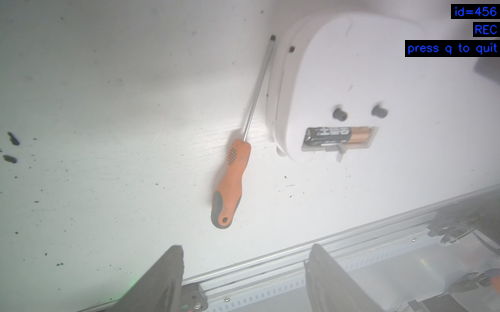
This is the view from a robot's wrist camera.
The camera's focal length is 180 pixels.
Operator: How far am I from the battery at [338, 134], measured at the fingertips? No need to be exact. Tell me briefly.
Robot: About 9 cm from the battery at [338, 134].
